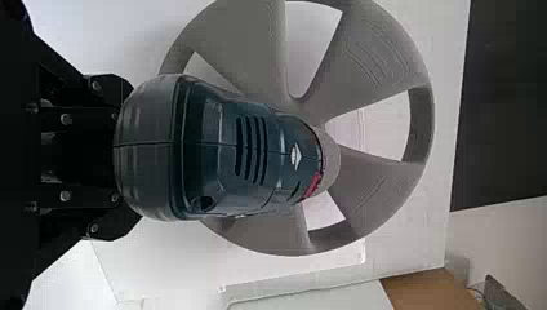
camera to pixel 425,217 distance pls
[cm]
112.1 cm
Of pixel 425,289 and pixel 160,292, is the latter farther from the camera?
Nope
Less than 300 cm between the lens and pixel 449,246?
Yep
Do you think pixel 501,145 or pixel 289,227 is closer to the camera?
Pixel 289,227
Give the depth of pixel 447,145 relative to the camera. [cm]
103.5 cm
